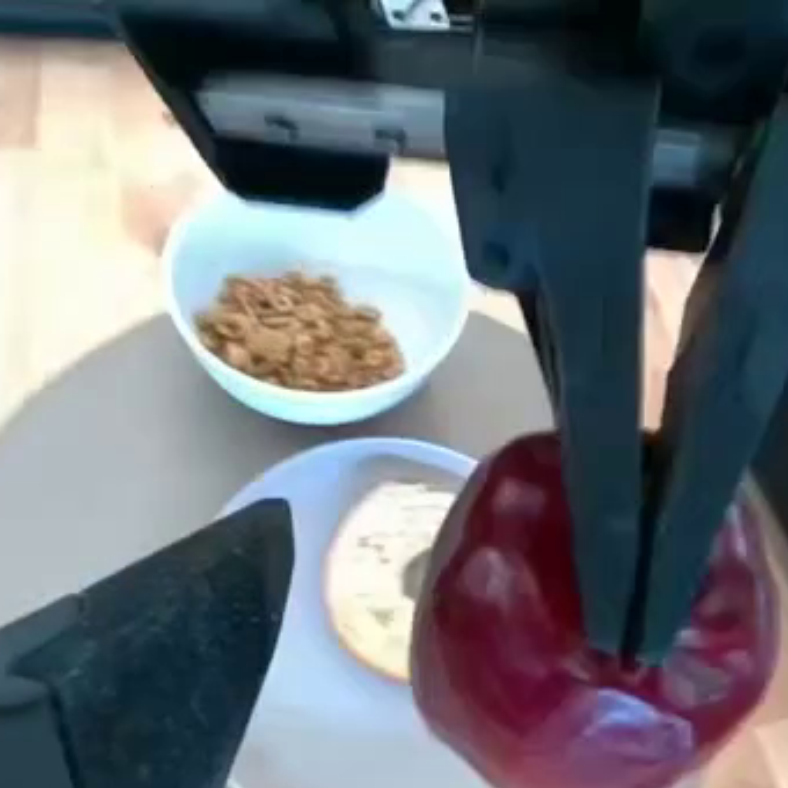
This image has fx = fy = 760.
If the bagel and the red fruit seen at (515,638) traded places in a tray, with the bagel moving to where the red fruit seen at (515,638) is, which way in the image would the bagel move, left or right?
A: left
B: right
B
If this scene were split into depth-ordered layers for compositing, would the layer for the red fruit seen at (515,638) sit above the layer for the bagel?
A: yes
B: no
A
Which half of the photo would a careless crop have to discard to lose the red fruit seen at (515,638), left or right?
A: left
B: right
B
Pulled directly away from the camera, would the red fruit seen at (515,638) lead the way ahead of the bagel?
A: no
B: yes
A
